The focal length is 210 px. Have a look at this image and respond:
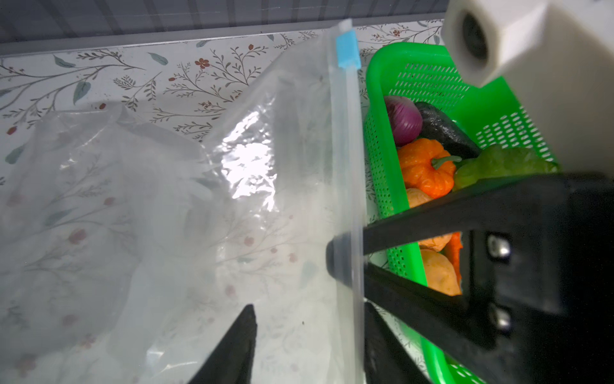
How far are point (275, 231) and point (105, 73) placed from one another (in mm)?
297

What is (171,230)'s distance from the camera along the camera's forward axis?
0.244 meters

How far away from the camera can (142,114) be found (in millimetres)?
277

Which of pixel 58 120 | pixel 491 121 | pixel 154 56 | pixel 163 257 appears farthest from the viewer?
pixel 491 121

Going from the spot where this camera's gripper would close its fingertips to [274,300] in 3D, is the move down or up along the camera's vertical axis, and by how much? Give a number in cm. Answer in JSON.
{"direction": "down", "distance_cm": 6.3}

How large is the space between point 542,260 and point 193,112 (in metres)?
0.340

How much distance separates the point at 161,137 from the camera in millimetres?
272

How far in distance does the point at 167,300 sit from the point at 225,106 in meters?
0.234

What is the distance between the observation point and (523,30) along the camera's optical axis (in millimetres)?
68

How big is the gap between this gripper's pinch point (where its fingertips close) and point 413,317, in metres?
0.044

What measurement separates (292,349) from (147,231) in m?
0.201

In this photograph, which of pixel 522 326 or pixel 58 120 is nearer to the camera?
pixel 522 326

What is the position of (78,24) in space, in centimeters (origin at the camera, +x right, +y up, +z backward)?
(-32.0, 21.9, -30.0)

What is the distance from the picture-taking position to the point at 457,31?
0.088 metres

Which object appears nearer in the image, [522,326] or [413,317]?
[522,326]

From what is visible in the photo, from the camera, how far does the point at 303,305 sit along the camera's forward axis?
24.8 cm

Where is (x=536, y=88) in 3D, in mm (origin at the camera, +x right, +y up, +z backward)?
(84, 36, -79)

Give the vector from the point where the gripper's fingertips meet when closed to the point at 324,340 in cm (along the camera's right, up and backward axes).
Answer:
(2.0, -10.5, -14.7)

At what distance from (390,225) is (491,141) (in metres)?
0.373

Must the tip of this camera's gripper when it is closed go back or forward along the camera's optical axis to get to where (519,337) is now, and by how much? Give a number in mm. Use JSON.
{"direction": "back", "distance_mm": 30}

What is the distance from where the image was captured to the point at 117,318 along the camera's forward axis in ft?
0.693

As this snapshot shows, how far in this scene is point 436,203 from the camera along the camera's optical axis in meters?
0.085

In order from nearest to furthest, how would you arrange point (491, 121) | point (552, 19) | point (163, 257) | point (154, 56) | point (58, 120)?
point (552, 19)
point (163, 257)
point (58, 120)
point (154, 56)
point (491, 121)

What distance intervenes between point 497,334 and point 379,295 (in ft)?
0.125

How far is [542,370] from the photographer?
0.061 m

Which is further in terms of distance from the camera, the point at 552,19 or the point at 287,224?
the point at 287,224

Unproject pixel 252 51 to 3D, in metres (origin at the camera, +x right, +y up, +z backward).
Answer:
(-0.087, 0.209, -0.342)
